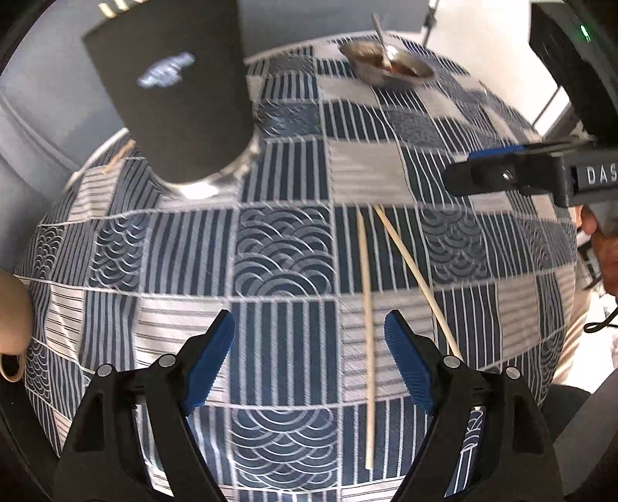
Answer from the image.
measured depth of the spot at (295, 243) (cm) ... 16.8
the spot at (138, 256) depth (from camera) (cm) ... 15.9
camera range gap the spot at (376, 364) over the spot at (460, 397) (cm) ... 8.8
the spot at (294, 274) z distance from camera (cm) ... 16.0
